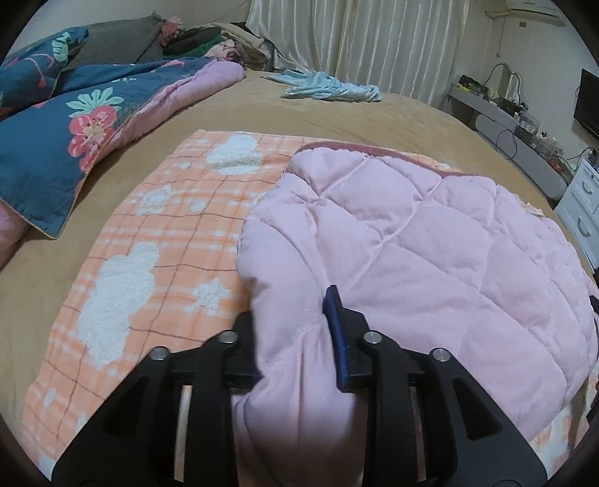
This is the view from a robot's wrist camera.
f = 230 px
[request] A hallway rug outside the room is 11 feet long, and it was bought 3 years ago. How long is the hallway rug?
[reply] 11 feet
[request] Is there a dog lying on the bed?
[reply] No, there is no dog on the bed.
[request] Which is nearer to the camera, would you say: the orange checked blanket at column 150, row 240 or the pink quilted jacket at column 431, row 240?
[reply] the pink quilted jacket
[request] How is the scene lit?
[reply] Fairly evenly, with soft indoor light
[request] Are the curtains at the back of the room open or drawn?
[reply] The curtains are drawn closed.
